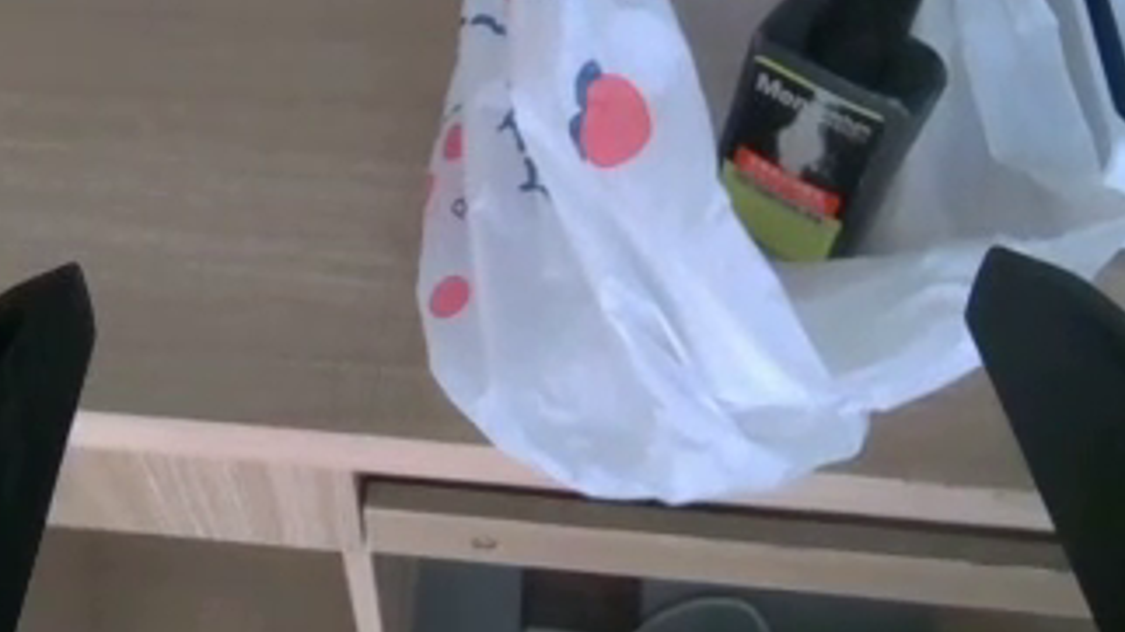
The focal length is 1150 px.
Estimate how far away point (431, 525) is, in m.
0.52
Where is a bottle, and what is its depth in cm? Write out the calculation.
Position in the image: (843, 82)
Opposite edges: (747, 64), (916, 130)
Apparent size = √((916 - 747)² + (130 - 64)²) = 181 px
Actual size ≈ 6.1 cm
Distance = focal length × actual size / apparent size = 1150 × 6.1 / 181 = 38.8 cm
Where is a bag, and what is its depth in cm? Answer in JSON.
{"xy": [672, 371], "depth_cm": 33.6}
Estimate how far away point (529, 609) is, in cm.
110.9
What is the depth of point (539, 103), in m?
0.35
